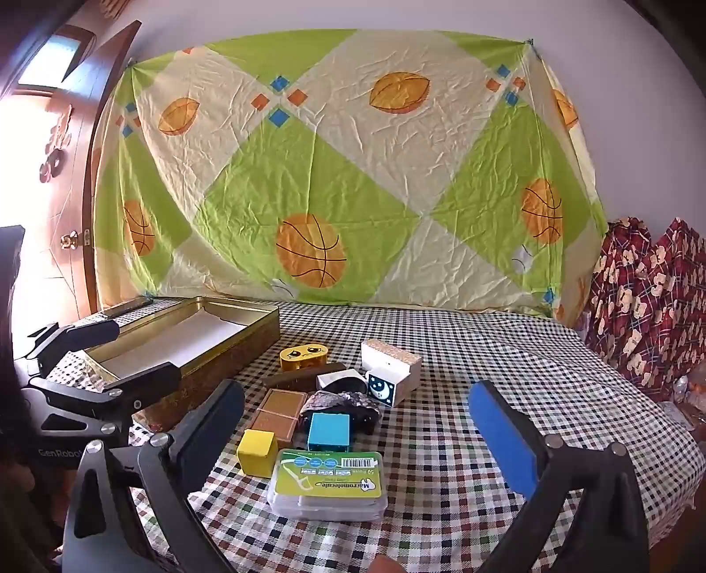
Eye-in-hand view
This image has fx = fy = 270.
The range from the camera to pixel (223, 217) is 55 cm.
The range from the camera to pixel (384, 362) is 32 cm.
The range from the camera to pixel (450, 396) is 31 cm.
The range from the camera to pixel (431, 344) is 45 cm.
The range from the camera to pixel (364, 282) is 58 cm.
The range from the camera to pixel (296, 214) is 54 cm.
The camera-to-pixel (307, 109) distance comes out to 47 cm.
